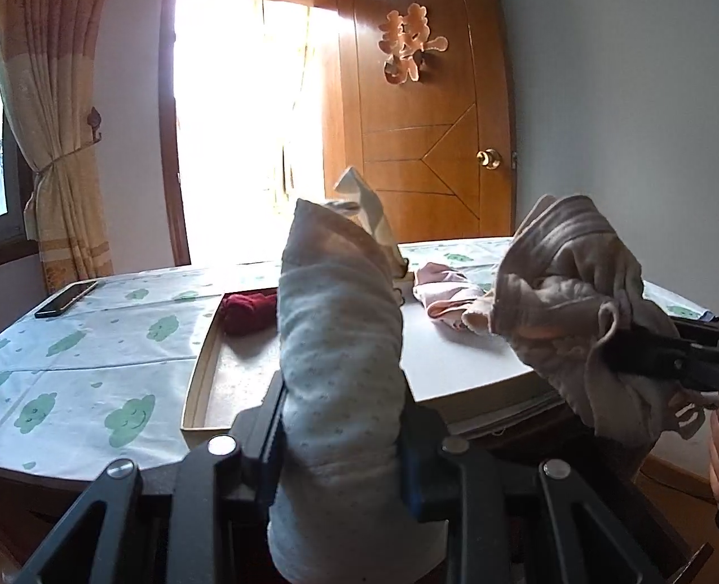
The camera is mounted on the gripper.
Estimate the extra distance from the camera to pixel (339, 14) compared with pixel (423, 379).
a: 90.0 cm
b: 165.1 cm

a

Report the depth value at pixel (273, 150).
a: 265.3 cm
b: 123.1 cm

a

Which object, pixel (300, 365) or pixel (464, 93), has more distance to the camera?
a: pixel (300, 365)
b: pixel (464, 93)

b

Work out how far pixel (617, 206) is from the camera's viewpoint.
a: 72.3 cm
b: 39.7 cm

a

What's the depth to pixel (113, 156)?
a: 151.9 cm
b: 86.3 cm
c: 49.0 cm
d: 267.3 cm

b

distance from pixel (464, 93) to pixel (617, 206)?
a: 82.0 cm
b: 57.5 cm
c: 28.4 cm
d: 40.4 cm

b

